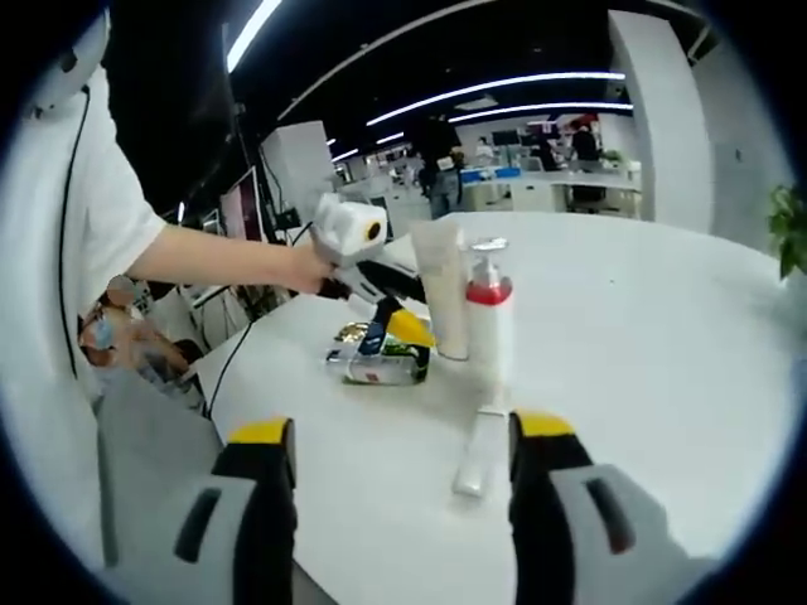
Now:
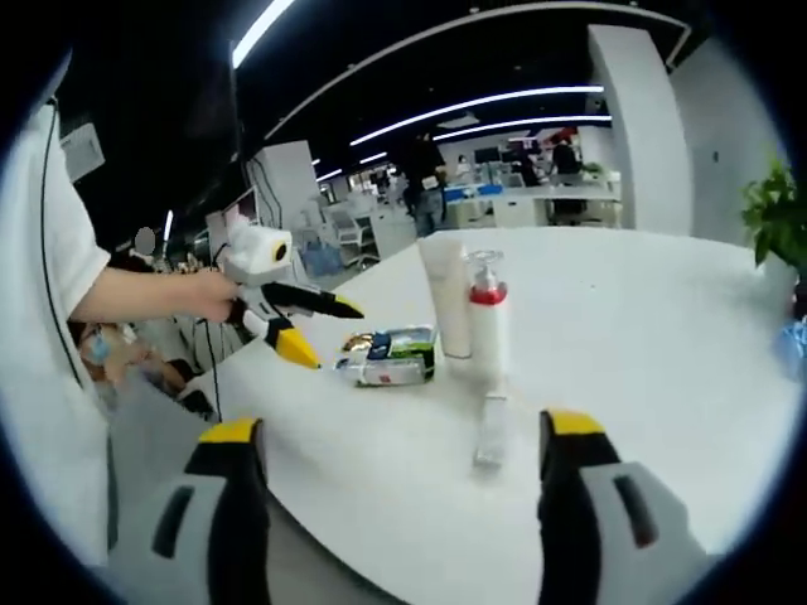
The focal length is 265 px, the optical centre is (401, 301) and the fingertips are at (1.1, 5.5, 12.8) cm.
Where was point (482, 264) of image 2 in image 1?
[481, 255]
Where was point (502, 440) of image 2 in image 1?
[492, 462]
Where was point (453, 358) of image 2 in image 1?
[447, 359]
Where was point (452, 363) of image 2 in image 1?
[446, 364]
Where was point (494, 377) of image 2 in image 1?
[492, 383]
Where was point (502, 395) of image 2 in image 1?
[499, 410]
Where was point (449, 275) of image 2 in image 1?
[445, 265]
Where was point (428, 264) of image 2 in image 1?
[420, 252]
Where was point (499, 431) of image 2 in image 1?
[490, 452]
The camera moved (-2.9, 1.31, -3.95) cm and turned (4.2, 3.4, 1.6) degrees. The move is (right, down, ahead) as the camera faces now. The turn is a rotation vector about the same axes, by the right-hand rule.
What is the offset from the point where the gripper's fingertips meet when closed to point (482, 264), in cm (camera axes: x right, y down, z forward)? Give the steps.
Same point in image 1: (481, 255)
Lens distortion: small
Corrected for the turn = (481, 255) rotated by (-4.2, -3.4, -1.6) degrees = (462, 273)
Parallax in x = 462 - 482 = -20 px
Pixels from centre = 462 - 401 = 61 px
Depth = (focal length * move right - pixels from centre * move ahead) / parallax = (265 * (-2.9) - 61 * (-3.95)) / (-20) = (-768.5 - (-240.95)) / (-20) = -527.55 / (-20) = 26.4 cm
Right of the camera ~ 8.4 cm
Down from the camera ~ -3.9 cm
From the fingertips = (right, down, depth) - fingertips = (8.4, -3.9, 26.4) - (1.1, 5.5, 12.8) = (7.3, -9.4, 13.6) cm
Is that point where the fingertips would close? no
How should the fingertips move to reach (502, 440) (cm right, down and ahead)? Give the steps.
Same point in image 1: (492, 462)
Lens distortion: too large to triangulate
Depth ~ 20.8 cm
Right of the camera ~ 9.4 cm
Down from the camera ~ 12.8 cm
From the fingertips = (right, down, depth) - fingertips = (9.4, 12.8, 20.8) - (1.1, 5.5, 12.8) = (8.3, 7.3, 8.0) cm
Is that point where the fingertips would close? no
